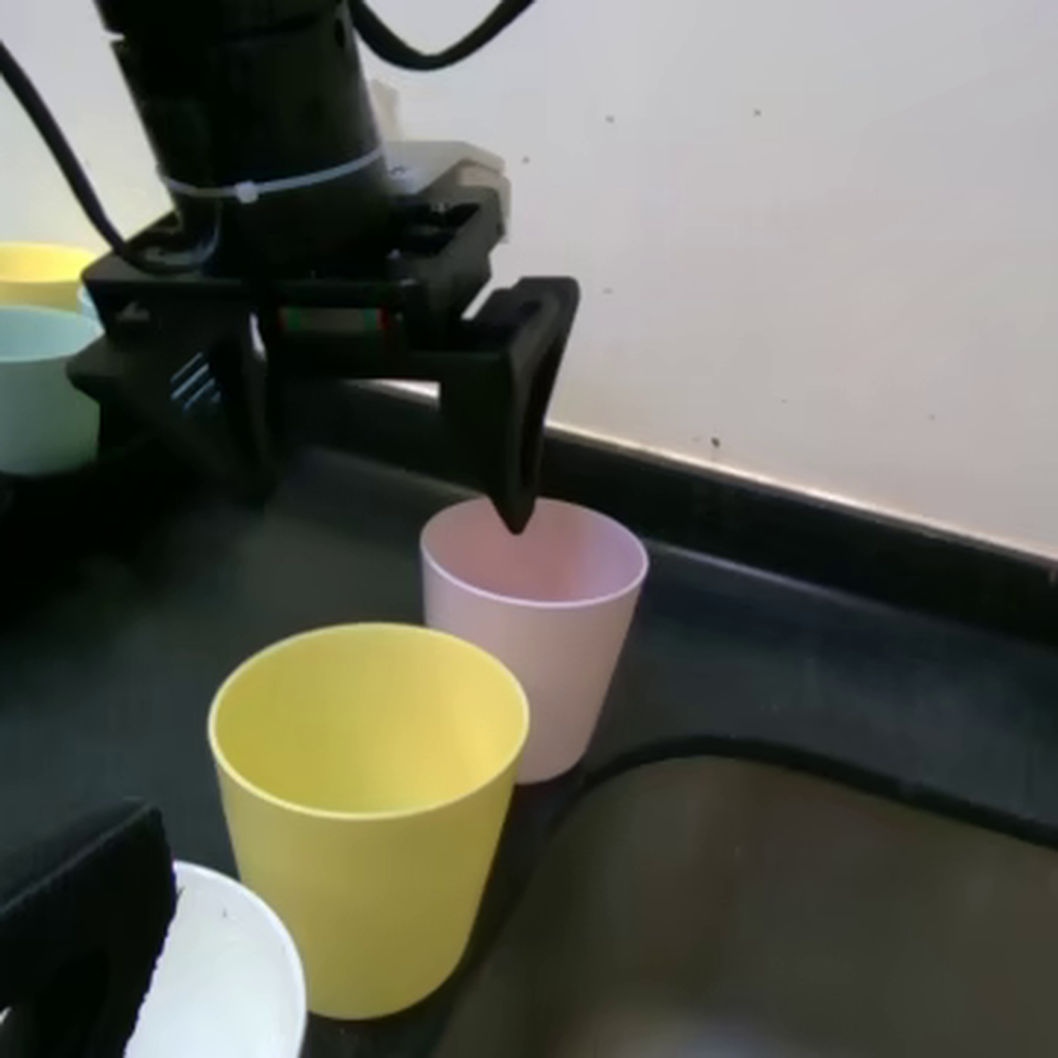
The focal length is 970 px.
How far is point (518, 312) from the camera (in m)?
0.27
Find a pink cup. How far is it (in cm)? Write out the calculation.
Position in the image: (539, 615)
Edges: (425, 602), (612, 664)
Span in pixels = sqrt((612 - 425)^2 + (664 - 602)^2) = 197 px
Real span ≈ 6.6 cm
Distance from the camera = focal length * real span / span in pixels = 970 * 6.6 / 197 = 32.5 cm
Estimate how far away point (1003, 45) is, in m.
0.41
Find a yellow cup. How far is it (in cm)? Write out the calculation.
Position in the image: (368, 718)
Edges: (347, 627), (426, 995)
Span in pixels = sqrt((426 - 347)^2 + (995 - 627)^2) = 376 px
Real span ≈ 10.2 cm
Distance from the camera = focal length * real span / span in pixels = 970 * 10.2 / 376 = 26.3 cm
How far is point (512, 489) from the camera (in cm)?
28.5
